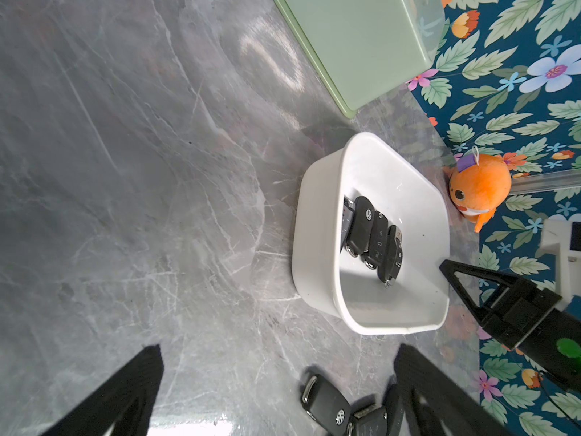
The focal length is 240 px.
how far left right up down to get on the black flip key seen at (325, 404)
3.9 cm right, then 16.1 cm down
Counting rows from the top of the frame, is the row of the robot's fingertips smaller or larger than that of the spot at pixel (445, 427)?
smaller
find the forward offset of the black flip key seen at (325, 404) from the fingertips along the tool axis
around 6.8 cm
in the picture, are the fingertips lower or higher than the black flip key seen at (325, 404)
higher
